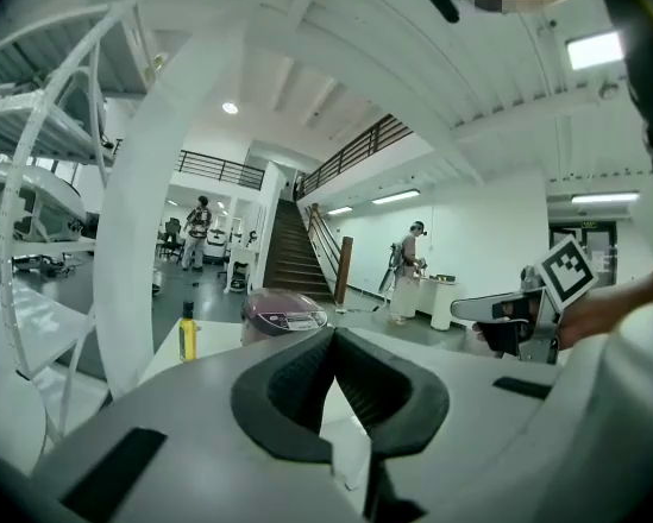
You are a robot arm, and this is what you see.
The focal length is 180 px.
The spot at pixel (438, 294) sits 2.52 m from the camera.
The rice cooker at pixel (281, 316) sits 0.49 m from the camera.
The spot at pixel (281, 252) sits 4.04 m from the camera.
